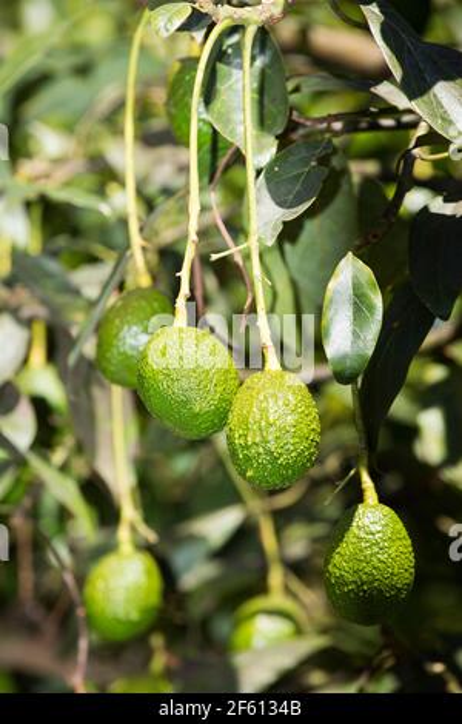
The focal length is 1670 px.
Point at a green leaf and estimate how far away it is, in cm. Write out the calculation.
Pixel: (393, 356)
Endpoints: (370, 445), (413, 290)
Apparent span = sqrt((413 - 370)^2 + (445 - 290)^2) = 161 px
Real span ≈ 13.3 cm
Depth = focal length * real span / apparent span = 1670 * 13.3 / 161 = 138.0 cm
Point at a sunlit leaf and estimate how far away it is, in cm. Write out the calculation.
Pixel: (351, 319)
Endpoints: (347, 384), (354, 256)
Apparent span = sqrt((354 - 347)^2 + (384 - 256)^2) = 128 px
Real span ≈ 9.7 cm
Depth = focal length * real span / apparent span = 1670 * 9.7 / 128 = 126.6 cm
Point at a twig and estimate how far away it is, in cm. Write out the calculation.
Pixel: (251, 201)
Endpoints: (245, 31), (267, 367)
Apparent span = sqrt((267 - 245)^2 + (367 - 31)^2) = 337 px
Real span ≈ 25.4 cm
Depth = focal length * real span / apparent span = 1670 * 25.4 / 337 = 125.9 cm
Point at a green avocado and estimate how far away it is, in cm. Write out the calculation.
Pixel: (368, 564)
Endpoints: (364, 624), (374, 504)
Apparent span = sqrt((374 - 364)^2 + (624 - 504)^2) = 120 px
Real span ≈ 9.2 cm
Depth = focal length * real span / apparent span = 1670 * 9.2 / 120 = 128.0 cm
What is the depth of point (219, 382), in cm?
126.4
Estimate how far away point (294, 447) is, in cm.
124.0
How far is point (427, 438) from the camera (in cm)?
182.7
